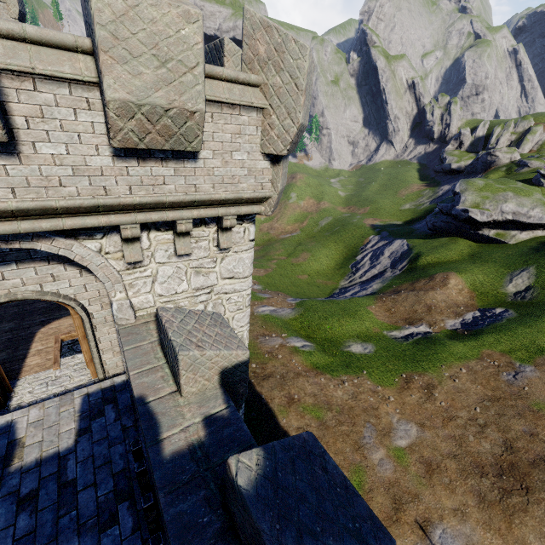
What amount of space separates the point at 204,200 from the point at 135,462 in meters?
4.53

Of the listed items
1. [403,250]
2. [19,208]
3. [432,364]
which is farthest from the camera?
[403,250]

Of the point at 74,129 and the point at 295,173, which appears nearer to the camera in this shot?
the point at 74,129

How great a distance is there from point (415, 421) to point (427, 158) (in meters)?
74.6

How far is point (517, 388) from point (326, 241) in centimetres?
3894

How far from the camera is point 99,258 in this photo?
17.0ft

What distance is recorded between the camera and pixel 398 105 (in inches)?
3007

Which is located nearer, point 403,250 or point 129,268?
point 129,268

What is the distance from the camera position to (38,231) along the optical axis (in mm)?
4238

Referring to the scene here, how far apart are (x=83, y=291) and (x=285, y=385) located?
1601 centimetres

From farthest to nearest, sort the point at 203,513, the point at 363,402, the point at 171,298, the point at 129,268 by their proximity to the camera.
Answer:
1. the point at 363,402
2. the point at 171,298
3. the point at 129,268
4. the point at 203,513

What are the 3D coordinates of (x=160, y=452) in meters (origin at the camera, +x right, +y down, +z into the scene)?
(-1.51, 2.43, 3.68)

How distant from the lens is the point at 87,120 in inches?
155

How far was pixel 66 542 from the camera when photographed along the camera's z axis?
4.04 metres

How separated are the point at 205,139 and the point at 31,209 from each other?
9.53 feet

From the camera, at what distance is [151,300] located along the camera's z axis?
6215mm

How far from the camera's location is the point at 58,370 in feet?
23.9

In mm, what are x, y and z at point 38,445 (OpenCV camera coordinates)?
(-4436, 3289, 5172)

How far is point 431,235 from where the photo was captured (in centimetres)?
4084

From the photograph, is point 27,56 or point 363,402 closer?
point 27,56

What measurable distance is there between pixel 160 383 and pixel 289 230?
58.9m

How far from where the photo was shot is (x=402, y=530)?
12.6 meters

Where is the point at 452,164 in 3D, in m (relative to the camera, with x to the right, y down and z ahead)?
(39.55, -23.66, 59.84)
